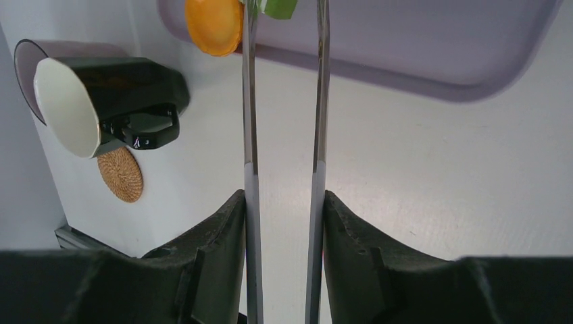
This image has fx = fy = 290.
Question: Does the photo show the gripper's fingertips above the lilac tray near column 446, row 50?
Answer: No.

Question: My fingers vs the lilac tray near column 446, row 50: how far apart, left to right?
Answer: It's 10.6cm right.

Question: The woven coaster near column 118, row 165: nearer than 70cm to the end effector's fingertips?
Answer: Yes.

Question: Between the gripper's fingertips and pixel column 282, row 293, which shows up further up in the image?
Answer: The gripper's fingertips are further up in the image.

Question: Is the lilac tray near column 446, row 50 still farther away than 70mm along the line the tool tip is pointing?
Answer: Yes.

